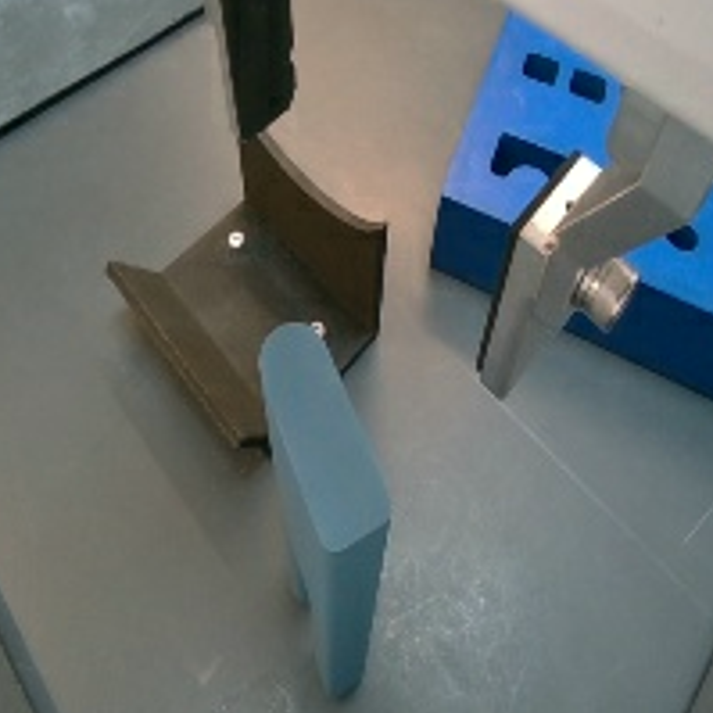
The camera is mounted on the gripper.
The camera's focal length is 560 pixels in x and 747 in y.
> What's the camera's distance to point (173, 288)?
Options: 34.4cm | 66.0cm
34.4cm
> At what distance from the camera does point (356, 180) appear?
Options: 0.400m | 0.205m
0.400m
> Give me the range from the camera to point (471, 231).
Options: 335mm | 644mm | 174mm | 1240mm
335mm
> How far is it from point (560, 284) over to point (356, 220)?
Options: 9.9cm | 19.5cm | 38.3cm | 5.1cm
19.5cm
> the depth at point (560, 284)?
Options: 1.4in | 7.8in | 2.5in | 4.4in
4.4in
